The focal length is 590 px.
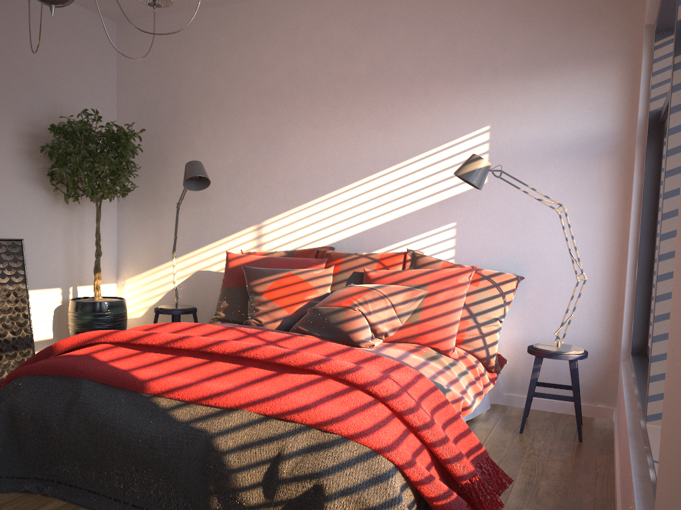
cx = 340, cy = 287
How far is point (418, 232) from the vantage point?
4156mm

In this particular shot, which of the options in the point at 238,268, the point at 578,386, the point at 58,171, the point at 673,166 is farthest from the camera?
the point at 58,171

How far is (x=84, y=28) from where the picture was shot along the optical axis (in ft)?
15.9

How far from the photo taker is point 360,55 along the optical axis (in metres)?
4.25

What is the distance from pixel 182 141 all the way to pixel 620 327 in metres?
3.64

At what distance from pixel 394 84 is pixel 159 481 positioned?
310 cm

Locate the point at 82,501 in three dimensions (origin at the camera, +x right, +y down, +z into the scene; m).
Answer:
(-1.03, 0.86, 2.35)

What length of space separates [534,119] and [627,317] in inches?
54.0

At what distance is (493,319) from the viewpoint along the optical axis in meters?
3.58

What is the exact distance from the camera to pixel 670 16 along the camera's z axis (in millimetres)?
3048

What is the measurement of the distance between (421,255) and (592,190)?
3.72ft

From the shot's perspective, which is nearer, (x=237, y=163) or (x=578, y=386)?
(x=578, y=386)

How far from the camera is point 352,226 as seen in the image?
4.36 metres

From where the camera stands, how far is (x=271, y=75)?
4562mm

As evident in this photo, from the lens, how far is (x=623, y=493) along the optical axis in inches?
86.0

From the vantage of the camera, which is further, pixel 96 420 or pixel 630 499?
pixel 96 420

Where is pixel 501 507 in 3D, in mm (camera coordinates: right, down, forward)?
(554, 759, 2033)

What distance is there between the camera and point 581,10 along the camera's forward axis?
363 cm

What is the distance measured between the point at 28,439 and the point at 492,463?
1.92 m

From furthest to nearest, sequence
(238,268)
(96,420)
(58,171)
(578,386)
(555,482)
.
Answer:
1. (58,171)
2. (238,268)
3. (578,386)
4. (555,482)
5. (96,420)

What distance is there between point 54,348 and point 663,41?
11.8 ft

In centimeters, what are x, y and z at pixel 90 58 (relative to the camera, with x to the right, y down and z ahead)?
(-209, -192, 493)

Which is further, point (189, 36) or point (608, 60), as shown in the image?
point (189, 36)
